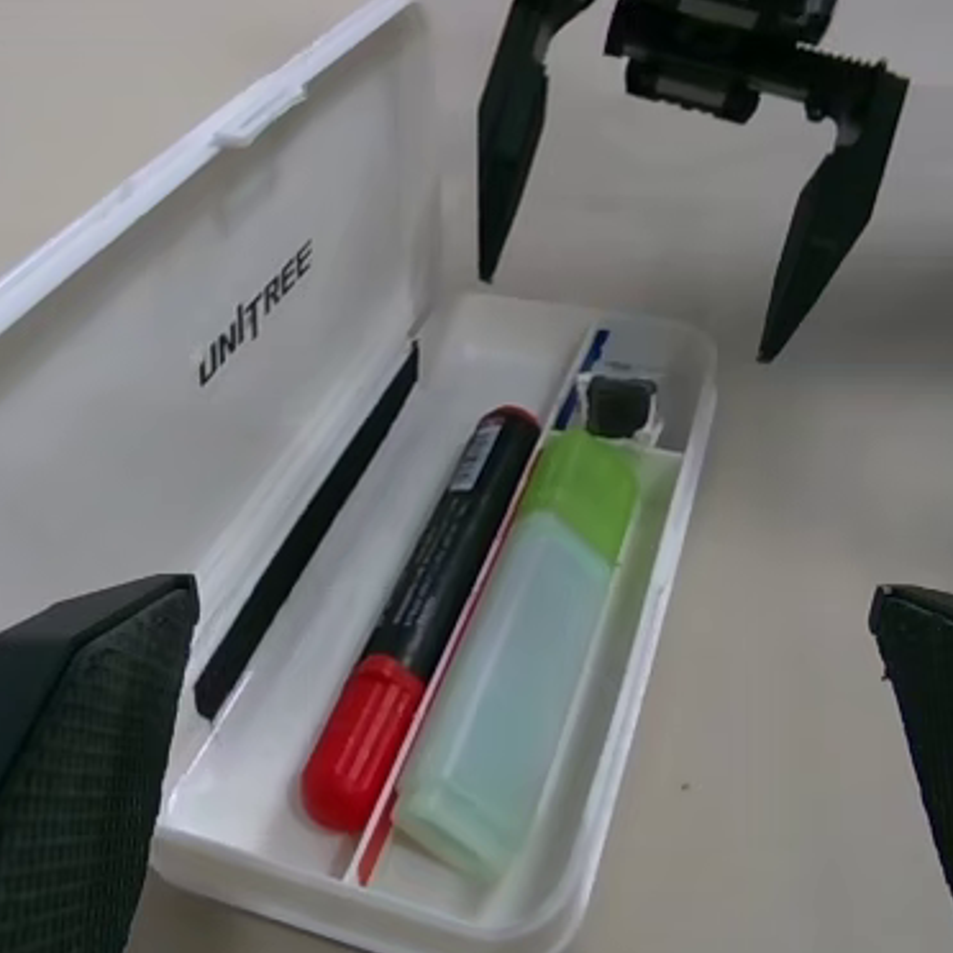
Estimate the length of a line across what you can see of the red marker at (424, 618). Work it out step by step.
Physical size: about 1.6 cm
Endpoints: (387, 601), (453, 631)
Size in the image = sqrt((453 - 387)^2 + (631 - 601)^2) = 72 px
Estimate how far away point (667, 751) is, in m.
0.21
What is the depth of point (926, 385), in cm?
28.8
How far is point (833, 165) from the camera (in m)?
0.24
